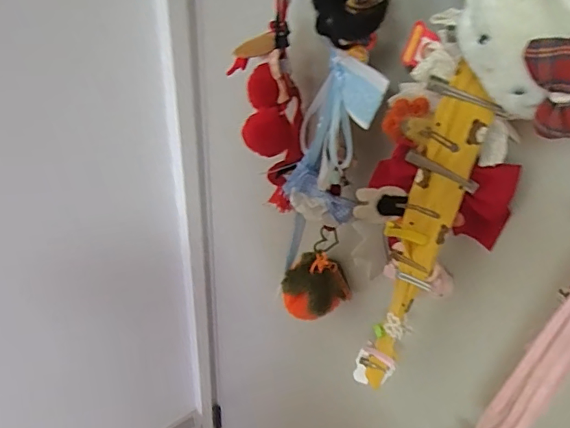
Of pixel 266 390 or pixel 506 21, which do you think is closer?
pixel 506 21

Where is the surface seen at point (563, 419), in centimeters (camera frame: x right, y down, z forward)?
(22.6, 16.7, 38.3)

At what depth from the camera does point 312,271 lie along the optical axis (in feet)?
1.781

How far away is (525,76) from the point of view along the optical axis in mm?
220

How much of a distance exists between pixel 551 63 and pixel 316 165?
26.3cm

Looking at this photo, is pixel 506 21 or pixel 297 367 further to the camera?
pixel 297 367

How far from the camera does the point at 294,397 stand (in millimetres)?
1507

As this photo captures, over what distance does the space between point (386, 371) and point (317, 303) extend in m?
0.102

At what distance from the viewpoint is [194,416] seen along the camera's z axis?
1.534m

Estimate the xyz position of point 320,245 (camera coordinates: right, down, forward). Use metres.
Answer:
(0.039, 0.035, 0.527)

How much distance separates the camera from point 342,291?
55.3 cm

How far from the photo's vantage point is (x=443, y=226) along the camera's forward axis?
36.0cm

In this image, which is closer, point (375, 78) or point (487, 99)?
point (487, 99)

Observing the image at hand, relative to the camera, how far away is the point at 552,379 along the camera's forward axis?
0.974 ft

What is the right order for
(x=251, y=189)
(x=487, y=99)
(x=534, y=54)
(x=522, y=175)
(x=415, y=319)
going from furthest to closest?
1. (x=251, y=189)
2. (x=415, y=319)
3. (x=522, y=175)
4. (x=487, y=99)
5. (x=534, y=54)

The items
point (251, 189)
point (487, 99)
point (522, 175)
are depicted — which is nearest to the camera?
point (487, 99)

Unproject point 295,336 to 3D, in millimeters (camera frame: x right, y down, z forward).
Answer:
(31, 357, 1425)

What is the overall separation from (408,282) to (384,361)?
11.5 cm

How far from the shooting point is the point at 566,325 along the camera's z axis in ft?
0.907

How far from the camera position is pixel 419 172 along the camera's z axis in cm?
34.6

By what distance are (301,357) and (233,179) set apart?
0.562 m

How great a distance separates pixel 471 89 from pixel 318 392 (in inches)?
53.00
